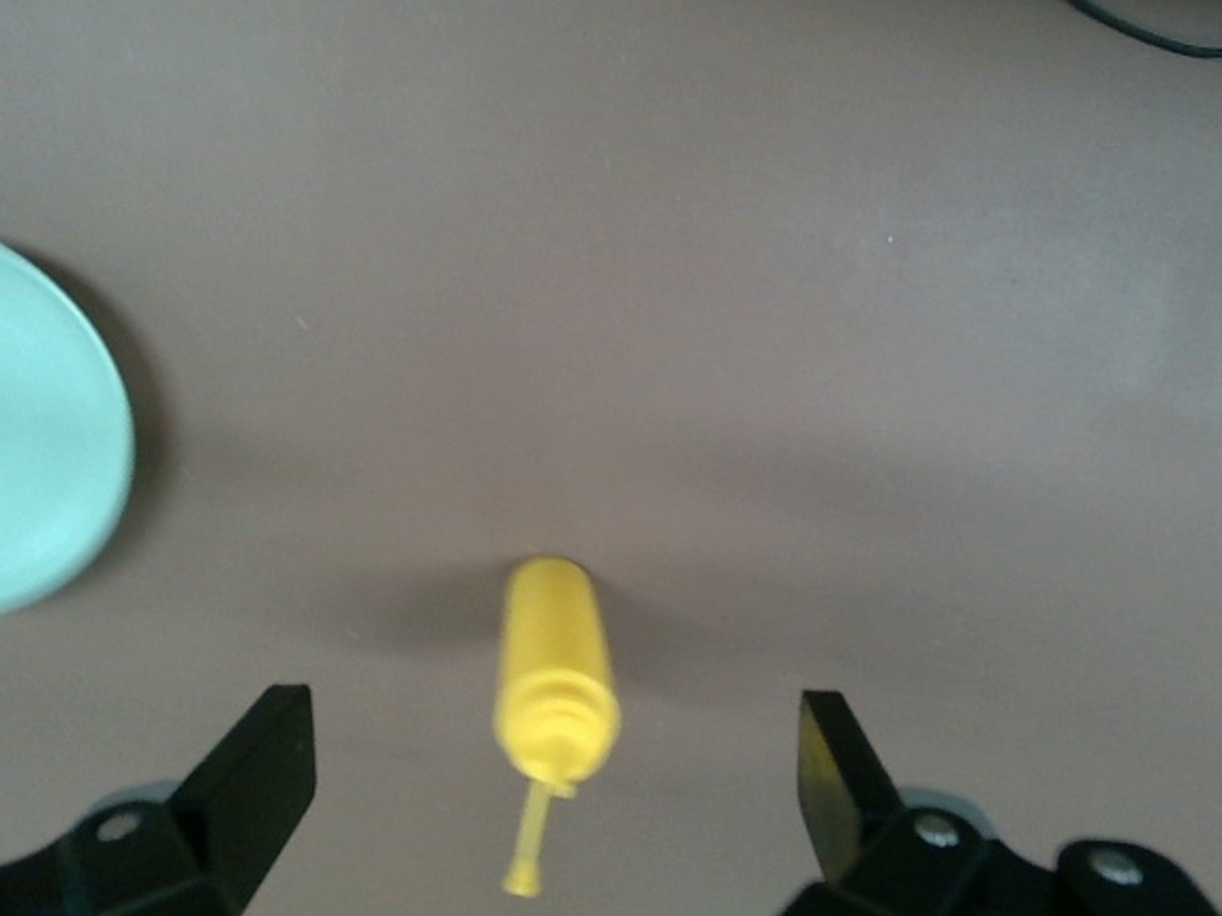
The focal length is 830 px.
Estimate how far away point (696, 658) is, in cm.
48.3
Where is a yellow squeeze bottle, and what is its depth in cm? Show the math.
Pixel: (555, 705)
Edges: (497, 728), (617, 722)
Size in pixels = sqrt((617 - 497)^2 + (728 - 722)^2) = 120 px
Real size ≈ 4.8 cm
Distance from the camera = focal length * real size / size in pixels = 830 * 4.8 / 120 = 33.2 cm
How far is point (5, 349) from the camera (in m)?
0.415
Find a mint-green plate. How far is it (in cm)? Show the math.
Pixel: (31, 424)
Edges: (32, 264), (32, 602)
Size in pixels = 602 - 264 = 338 px
Real size ≈ 17.1 cm
Distance from the camera = focal length * real size / size in pixels = 830 * 17.1 / 338 = 42.0 cm
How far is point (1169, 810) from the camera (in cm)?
53.3
